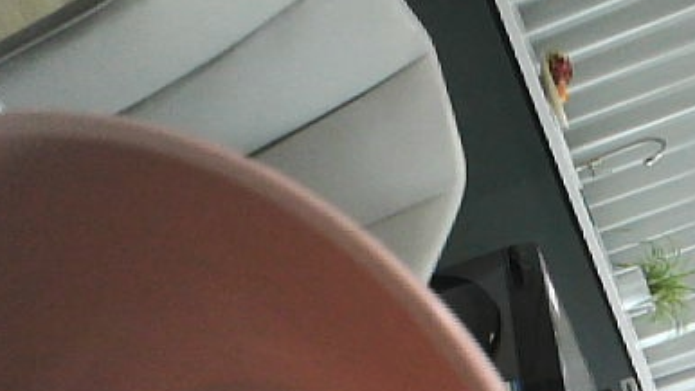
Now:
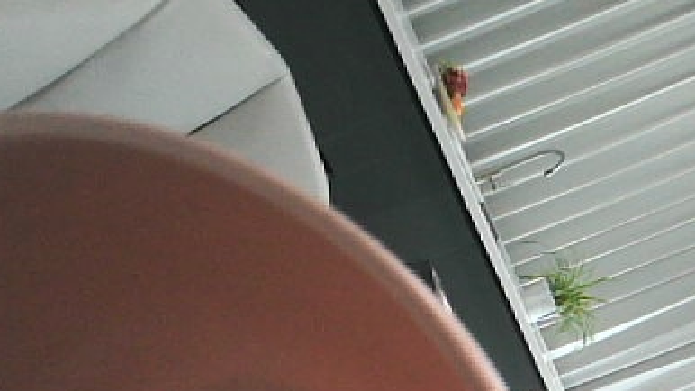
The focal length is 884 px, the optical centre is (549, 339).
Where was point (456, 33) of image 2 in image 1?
[562, 20]
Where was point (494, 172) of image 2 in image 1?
[594, 158]
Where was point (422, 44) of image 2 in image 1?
[529, 31]
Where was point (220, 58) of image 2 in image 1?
[372, 34]
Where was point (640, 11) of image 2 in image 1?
out of view
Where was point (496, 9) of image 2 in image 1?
out of view
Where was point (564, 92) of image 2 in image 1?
[668, 79]
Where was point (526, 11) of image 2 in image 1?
out of view
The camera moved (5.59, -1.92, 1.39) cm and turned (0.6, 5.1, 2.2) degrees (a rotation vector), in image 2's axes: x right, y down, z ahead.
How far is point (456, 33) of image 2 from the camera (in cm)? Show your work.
Match in image 1: (562, 20)
Lens distortion: small
Corrected for the turn = (562, 20) rotated by (-0.6, -5.1, -2.2) degrees = (471, 31)
Disparity in x = 471 - 456 = 15 px
Pixels from centre = 471 - 549 = -78 px
Depth = (focal length * move right - pixels from centre * move ahead) / disparity = (884 * 5.59 - (-78) * 1.39) / 15 = (4941.56 - (-108.42)) / 15 = 5049.98 / 15 = 336.7 cm
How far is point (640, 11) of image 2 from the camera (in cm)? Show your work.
Match in image 1: out of view, so can't triangulate
Estimated depth ≈ 349.1 cm
